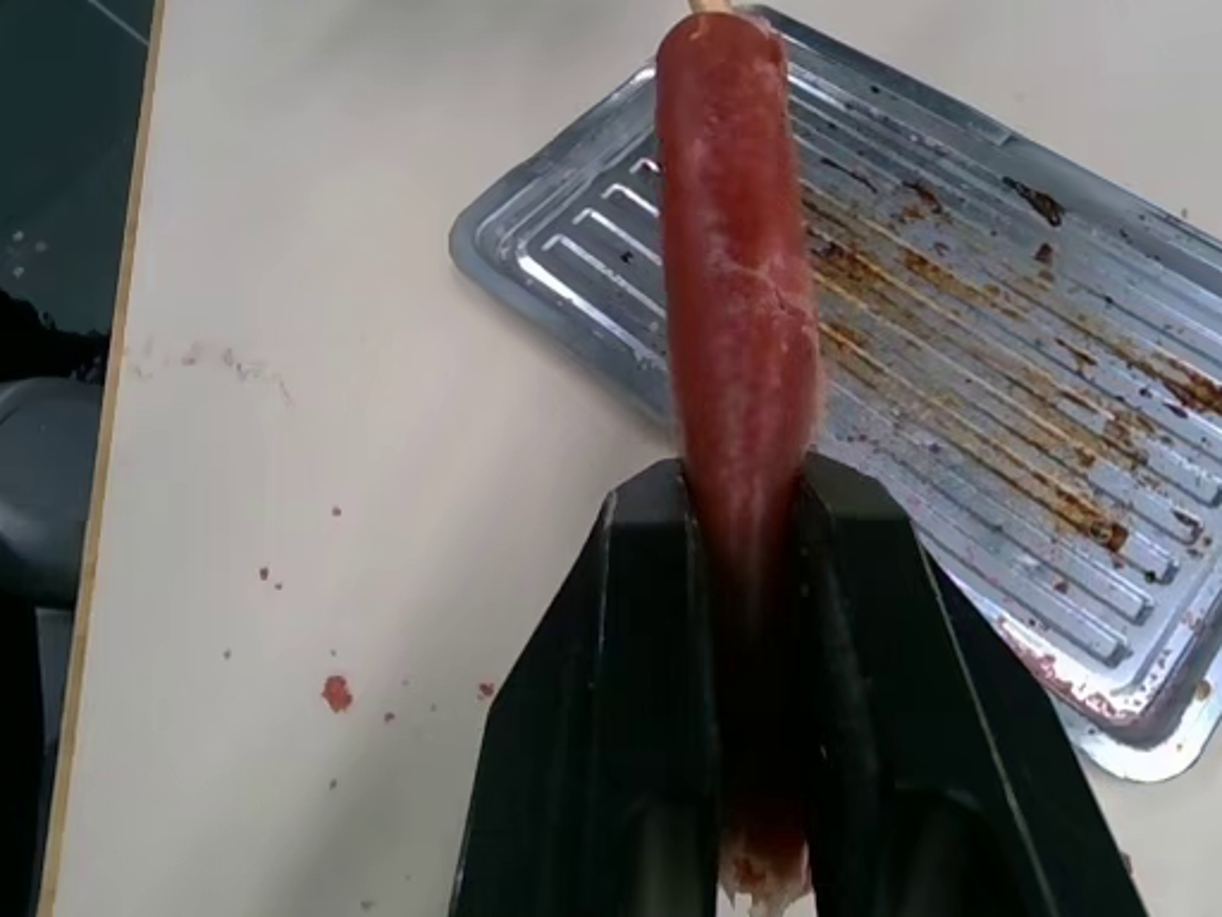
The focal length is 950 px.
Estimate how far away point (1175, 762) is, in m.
0.198
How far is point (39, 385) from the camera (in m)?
0.387
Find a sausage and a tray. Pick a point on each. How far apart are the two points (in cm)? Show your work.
Sausage: at (743, 359), depth ≈ 8.8 cm
Tray: at (1125, 428), depth ≈ 23.5 cm
Difference across the image ≈ 10.4 cm
Depth difference = 23.5 - 8.8 = 14.7 cm
Distance = sqrt(difference across the image^2 + depth difference^2) = sqrt(10.4^2 + 14.7^2) = 18.0 cm
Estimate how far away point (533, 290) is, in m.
0.257
